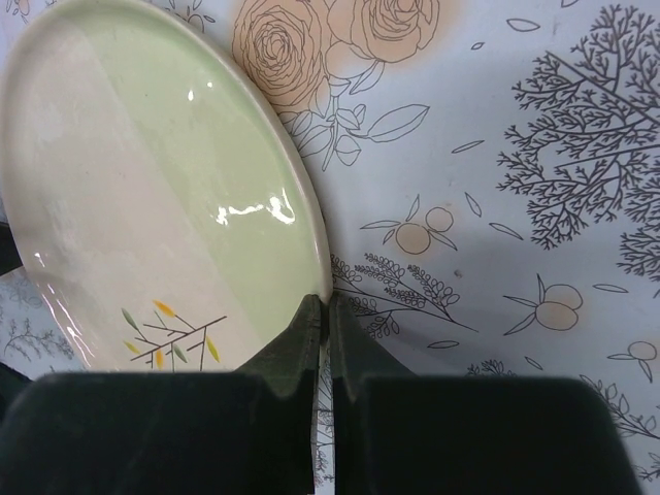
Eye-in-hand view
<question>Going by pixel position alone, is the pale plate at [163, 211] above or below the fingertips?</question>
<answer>Above</answer>
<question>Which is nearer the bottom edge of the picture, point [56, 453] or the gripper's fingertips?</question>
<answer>Point [56, 453]</answer>
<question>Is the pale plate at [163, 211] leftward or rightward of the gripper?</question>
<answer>Left</answer>
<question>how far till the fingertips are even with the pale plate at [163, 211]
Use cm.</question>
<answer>4.5 cm</answer>
